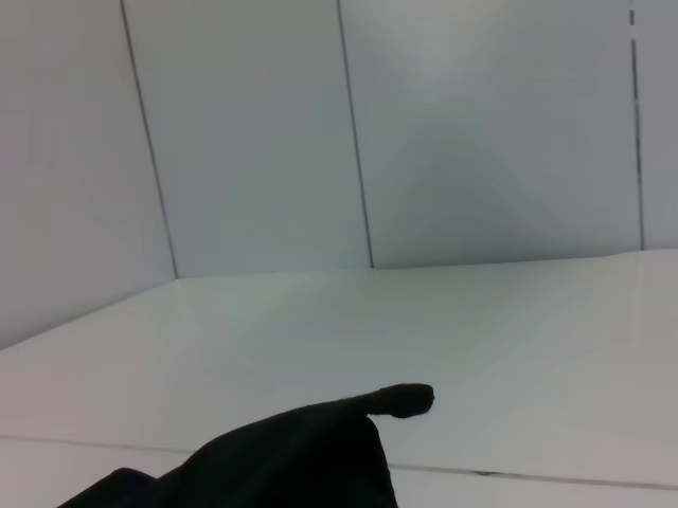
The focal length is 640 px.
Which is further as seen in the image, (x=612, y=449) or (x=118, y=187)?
(x=118, y=187)

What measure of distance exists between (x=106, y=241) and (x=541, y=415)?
82.8 cm

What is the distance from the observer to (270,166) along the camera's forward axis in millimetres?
1054

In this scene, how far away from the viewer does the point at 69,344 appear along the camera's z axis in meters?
0.869

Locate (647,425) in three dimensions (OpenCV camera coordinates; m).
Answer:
(0.195, 0.110, 0.419)

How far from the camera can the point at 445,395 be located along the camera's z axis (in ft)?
1.689

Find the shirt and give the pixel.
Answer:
(298,456)

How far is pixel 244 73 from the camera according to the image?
3.361 ft

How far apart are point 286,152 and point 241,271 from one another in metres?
0.239

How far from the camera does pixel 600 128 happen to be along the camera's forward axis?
0.838 metres

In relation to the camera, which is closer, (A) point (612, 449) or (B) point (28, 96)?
(A) point (612, 449)

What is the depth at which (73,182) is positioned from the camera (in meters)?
1.020

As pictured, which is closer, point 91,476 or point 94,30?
point 91,476

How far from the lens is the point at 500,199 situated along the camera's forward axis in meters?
0.915

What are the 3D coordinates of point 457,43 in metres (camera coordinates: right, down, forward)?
(0.152, -0.288, 0.878)

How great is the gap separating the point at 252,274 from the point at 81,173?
0.323 meters

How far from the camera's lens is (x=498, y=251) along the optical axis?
3.079 feet

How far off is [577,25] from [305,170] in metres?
0.442
